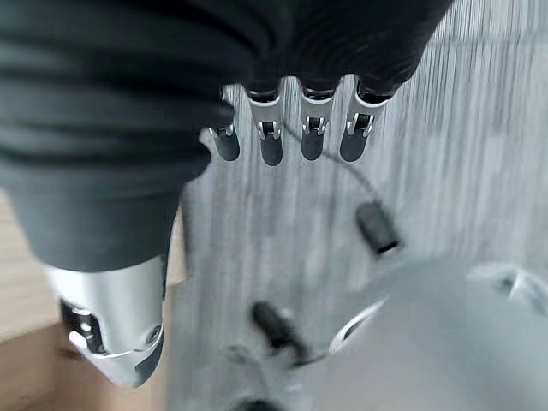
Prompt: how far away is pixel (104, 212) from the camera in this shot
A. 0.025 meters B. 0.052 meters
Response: B.

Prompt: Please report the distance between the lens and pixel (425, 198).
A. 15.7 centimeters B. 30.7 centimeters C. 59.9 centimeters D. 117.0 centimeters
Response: C.

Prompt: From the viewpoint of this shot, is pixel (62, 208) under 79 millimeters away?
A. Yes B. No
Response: A.

